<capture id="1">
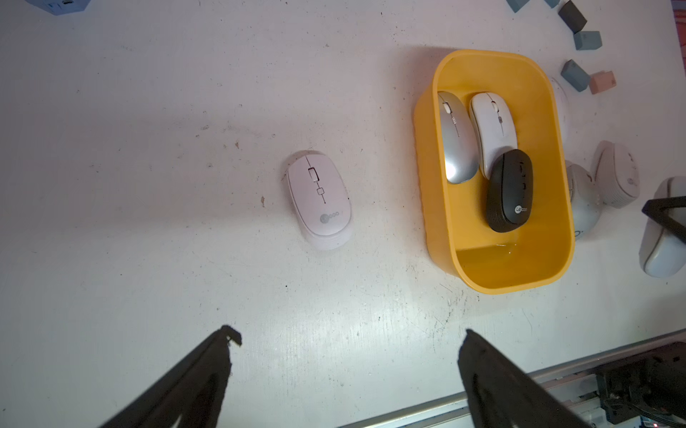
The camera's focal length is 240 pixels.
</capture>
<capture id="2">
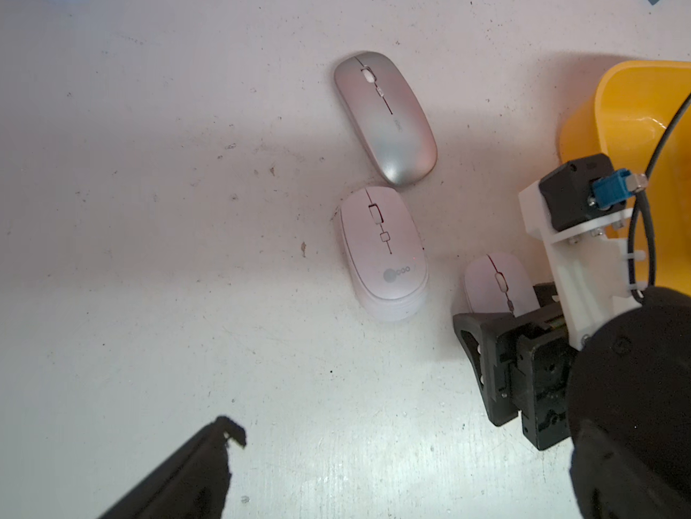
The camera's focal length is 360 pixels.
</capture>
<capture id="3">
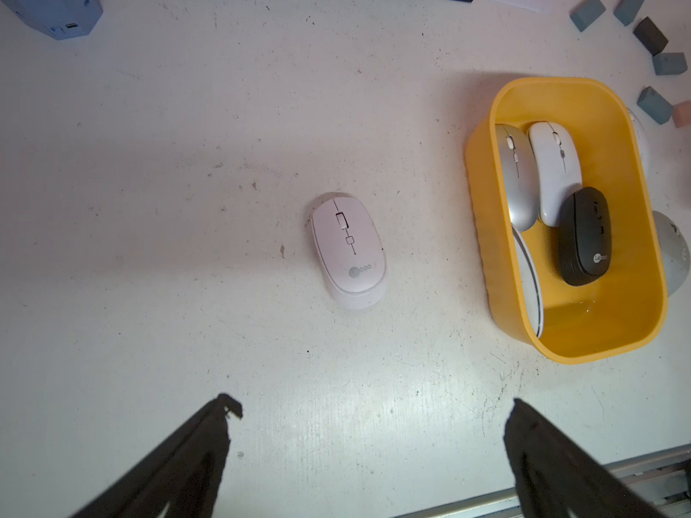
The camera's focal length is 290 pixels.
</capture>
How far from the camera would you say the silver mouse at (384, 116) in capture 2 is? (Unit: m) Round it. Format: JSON {"value_m": 0.29}
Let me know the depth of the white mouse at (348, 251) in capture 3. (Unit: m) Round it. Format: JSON {"value_m": 0.25}
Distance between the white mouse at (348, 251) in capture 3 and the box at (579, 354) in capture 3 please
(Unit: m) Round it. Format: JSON {"value_m": 0.22}
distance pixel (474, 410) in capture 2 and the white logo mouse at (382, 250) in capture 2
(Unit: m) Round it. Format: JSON {"value_m": 0.14}
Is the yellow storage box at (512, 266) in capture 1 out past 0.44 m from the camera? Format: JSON {"value": false}
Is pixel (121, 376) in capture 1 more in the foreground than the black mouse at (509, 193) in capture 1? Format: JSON {"value": true}
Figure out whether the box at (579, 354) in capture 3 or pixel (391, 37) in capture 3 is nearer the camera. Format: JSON {"value": "box at (579, 354) in capture 3"}
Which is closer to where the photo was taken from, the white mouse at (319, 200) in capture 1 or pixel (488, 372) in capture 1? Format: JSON {"value": "pixel (488, 372) in capture 1"}
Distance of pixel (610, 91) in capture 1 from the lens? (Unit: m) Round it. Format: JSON {"value_m": 0.39}
